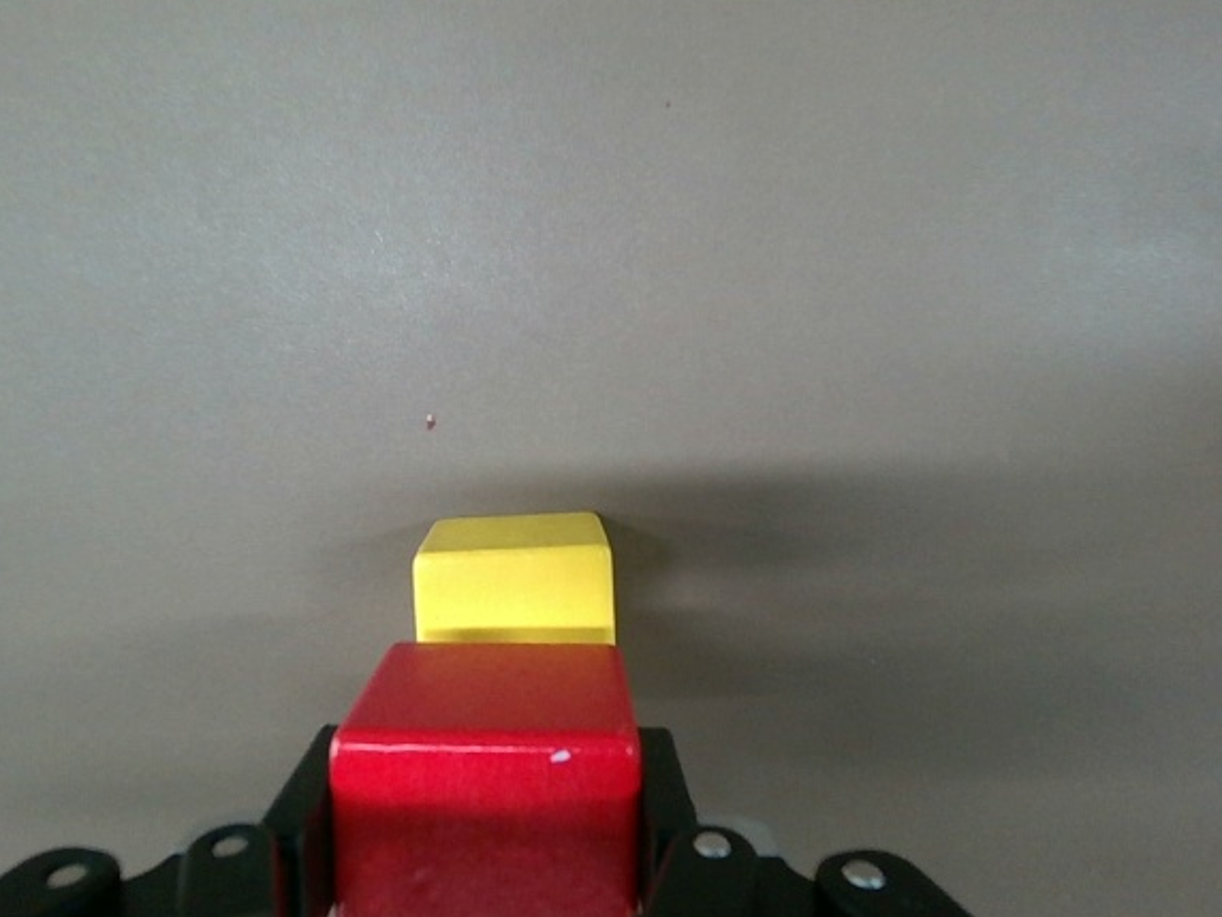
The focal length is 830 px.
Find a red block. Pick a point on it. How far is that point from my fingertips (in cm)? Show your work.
Where the fingertips would meet: pixel (493, 771), depth ~ 16.4 cm
Red block: pixel (483, 759), depth ~ 13.1 cm
Forward = object depth - fingertip depth = 13.1 - 16.4 = -3.3 cm
Right of the fingertips ~ 0.1 cm
Down from the fingertips ~ -1.5 cm
Distance = sqrt(forward**2 + right**2 + down**2) = sqrt((-3.3)**2 + 0.1**2 + (-1.5)**2) = 3.6 cm
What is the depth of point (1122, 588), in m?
0.256
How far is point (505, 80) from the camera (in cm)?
23.5
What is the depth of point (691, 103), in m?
0.235
